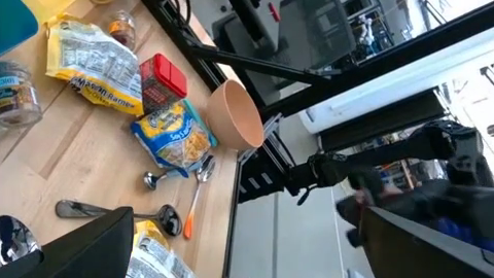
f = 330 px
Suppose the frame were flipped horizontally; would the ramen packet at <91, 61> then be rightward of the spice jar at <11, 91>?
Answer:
no
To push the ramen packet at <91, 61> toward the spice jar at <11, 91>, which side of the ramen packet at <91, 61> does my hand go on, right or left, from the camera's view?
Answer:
right
